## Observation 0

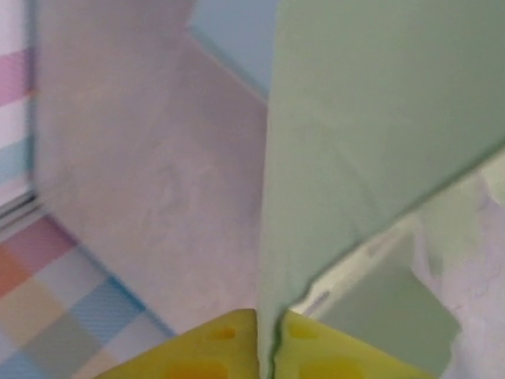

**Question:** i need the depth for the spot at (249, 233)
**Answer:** 515 mm

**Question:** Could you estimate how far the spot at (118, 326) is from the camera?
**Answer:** 787 mm

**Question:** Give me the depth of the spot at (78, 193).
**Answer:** 703 mm

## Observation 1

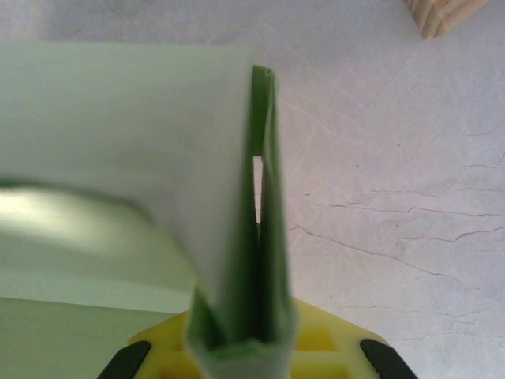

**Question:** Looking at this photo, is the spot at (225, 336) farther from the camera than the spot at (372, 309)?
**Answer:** Nope

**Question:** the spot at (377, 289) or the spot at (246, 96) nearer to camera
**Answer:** The spot at (246, 96)

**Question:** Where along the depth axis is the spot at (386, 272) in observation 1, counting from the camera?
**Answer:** 172 mm

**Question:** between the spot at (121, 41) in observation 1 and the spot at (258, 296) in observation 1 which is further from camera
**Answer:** The spot at (121, 41) in observation 1

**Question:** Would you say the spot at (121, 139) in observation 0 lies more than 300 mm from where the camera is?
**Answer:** Yep

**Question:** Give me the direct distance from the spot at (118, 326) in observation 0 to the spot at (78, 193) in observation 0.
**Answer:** 243 mm

